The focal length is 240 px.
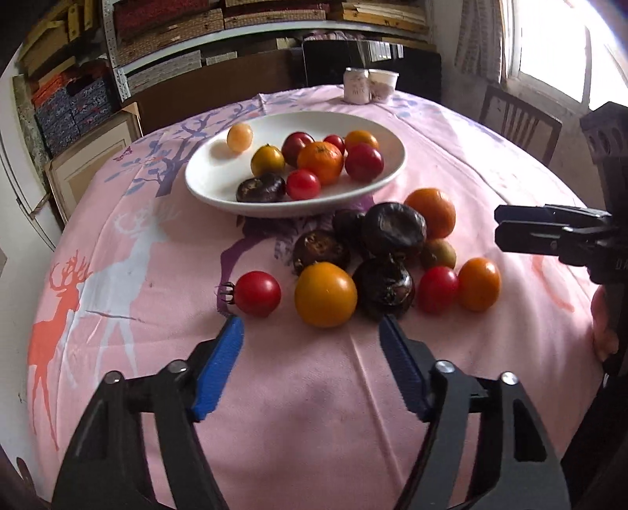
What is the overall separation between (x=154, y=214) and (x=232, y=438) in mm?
250

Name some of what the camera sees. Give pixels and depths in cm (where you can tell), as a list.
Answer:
- white plate (211,183): 24.4 cm
- red tomato (257,292): 14.2 cm
- wooden chair (517,121)
- yellow-orange fruit (325,294): 13.0 cm
- pale yellow fruit (239,137): 27.7 cm
- dark red plum (364,161): 20.9 cm

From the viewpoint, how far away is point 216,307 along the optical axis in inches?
6.35

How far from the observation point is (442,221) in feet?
0.53

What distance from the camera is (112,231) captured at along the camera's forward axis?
0.739 feet

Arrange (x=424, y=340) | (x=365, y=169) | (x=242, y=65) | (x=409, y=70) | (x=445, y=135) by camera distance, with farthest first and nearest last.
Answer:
1. (x=409, y=70)
2. (x=242, y=65)
3. (x=445, y=135)
4. (x=365, y=169)
5. (x=424, y=340)

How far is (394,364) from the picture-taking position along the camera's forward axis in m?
0.09

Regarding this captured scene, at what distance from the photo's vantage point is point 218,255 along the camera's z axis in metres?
0.19

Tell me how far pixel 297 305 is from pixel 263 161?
0.16 m

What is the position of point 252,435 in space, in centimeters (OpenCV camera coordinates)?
(-3.2, 9.8, 10.4)

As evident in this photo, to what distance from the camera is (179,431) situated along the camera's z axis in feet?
0.14

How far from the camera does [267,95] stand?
22.48 inches

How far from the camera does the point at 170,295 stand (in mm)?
169

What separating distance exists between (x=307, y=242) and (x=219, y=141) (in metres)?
0.23

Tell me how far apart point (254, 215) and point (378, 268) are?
0.11 m

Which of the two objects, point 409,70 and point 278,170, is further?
point 409,70

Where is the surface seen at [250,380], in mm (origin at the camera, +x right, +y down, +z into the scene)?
(-36, 72, 127)

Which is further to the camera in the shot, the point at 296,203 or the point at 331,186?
the point at 331,186
